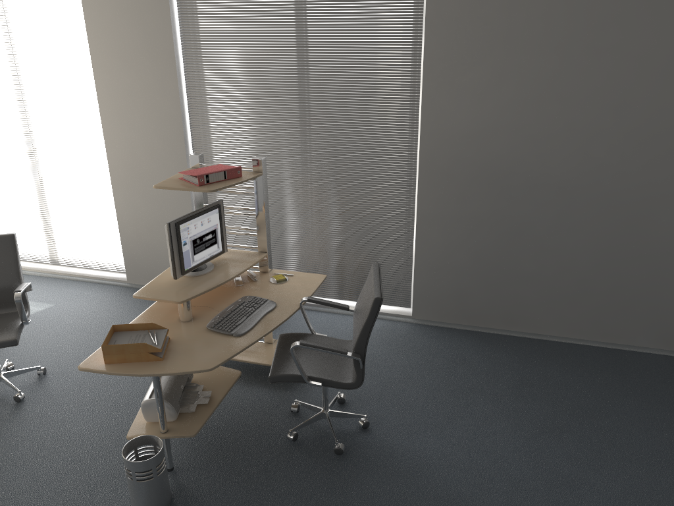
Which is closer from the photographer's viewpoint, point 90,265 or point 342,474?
point 342,474

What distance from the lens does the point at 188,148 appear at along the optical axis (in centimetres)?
504

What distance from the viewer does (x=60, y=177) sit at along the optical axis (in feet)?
18.7

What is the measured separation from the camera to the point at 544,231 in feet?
14.5

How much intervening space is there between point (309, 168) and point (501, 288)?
1.83 metres

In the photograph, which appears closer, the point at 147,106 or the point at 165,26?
the point at 165,26

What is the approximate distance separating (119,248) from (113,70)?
1.69 m

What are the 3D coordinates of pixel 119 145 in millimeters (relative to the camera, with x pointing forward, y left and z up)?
(5159, 1923, 945)

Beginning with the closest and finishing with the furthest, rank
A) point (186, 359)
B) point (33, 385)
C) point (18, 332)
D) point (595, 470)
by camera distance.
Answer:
1. point (186, 359)
2. point (595, 470)
3. point (18, 332)
4. point (33, 385)

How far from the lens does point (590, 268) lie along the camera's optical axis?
14.5ft

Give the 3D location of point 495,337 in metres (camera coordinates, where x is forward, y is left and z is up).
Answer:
(4.77, -1.29, -0.69)

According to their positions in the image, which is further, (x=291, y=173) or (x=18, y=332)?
(x=291, y=173)

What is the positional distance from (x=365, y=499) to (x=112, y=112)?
3.80 metres

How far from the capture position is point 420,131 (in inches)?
173

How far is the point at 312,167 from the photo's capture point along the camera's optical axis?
4.82 m

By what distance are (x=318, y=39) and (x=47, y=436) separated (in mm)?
3325

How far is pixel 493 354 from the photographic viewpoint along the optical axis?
452 cm

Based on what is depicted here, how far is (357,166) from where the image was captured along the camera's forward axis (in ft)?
15.4

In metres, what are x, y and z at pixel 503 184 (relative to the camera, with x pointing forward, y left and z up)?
(4.37, -1.25, 0.52)

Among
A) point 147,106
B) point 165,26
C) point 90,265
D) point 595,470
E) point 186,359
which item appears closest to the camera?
point 186,359

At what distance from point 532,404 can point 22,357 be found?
12.6 feet

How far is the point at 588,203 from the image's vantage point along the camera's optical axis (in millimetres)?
4260

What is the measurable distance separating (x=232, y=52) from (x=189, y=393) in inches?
105
